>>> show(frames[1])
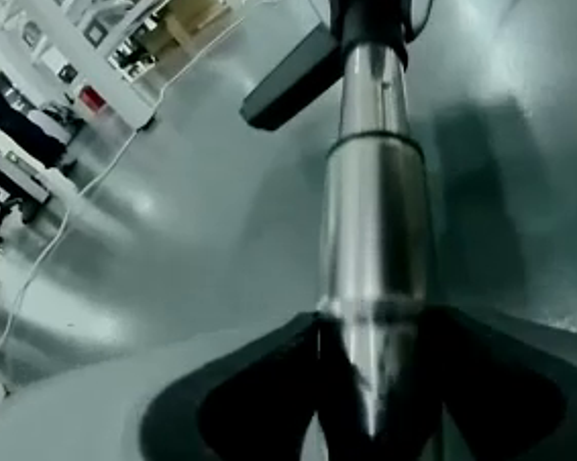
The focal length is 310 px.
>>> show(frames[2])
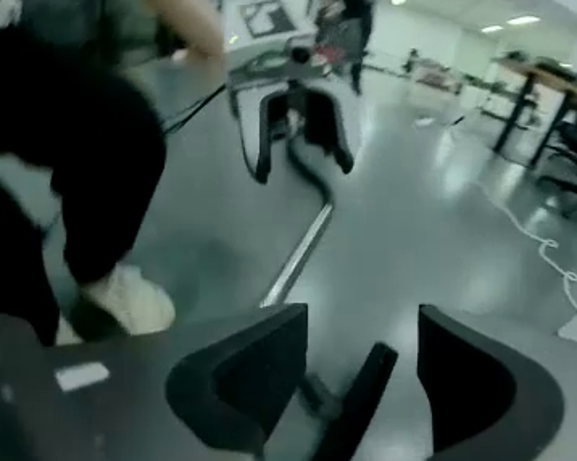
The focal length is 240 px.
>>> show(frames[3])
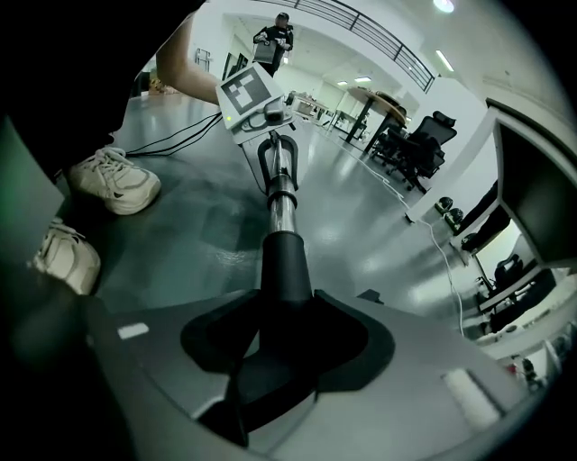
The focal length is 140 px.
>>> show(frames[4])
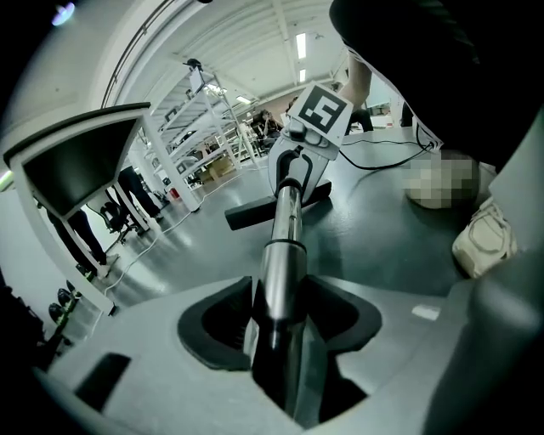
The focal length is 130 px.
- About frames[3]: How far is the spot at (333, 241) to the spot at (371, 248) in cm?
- About 12.6 cm
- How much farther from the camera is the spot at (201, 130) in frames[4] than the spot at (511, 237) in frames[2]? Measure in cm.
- 67.9 cm
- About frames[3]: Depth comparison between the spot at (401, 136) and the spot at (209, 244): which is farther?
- The spot at (401, 136)
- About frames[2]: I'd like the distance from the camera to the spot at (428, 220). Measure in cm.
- About 76.3 cm
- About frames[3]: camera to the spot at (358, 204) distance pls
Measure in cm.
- About 45.3 cm
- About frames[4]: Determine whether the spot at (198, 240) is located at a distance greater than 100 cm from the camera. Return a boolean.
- False
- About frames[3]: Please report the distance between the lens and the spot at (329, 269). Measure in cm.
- About 24.1 cm
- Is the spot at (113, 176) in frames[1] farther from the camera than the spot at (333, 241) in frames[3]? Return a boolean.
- True
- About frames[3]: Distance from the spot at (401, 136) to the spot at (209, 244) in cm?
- About 188.3 cm
